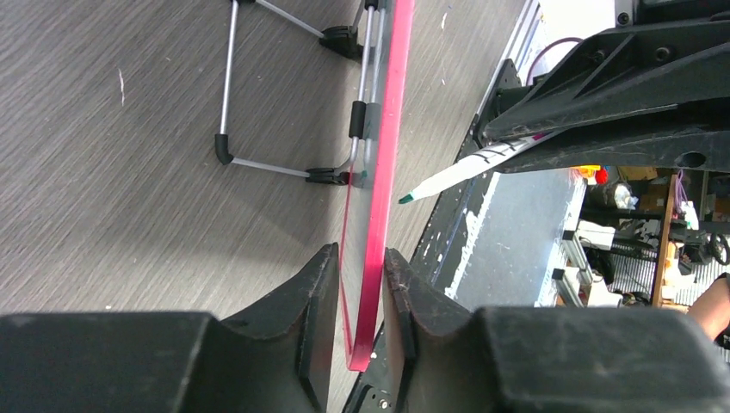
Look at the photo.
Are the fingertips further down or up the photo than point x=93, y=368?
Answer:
up
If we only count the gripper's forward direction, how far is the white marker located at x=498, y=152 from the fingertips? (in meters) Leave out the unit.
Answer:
0.053
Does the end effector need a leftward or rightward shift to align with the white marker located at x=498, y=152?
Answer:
right
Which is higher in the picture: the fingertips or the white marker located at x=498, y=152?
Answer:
the white marker located at x=498, y=152
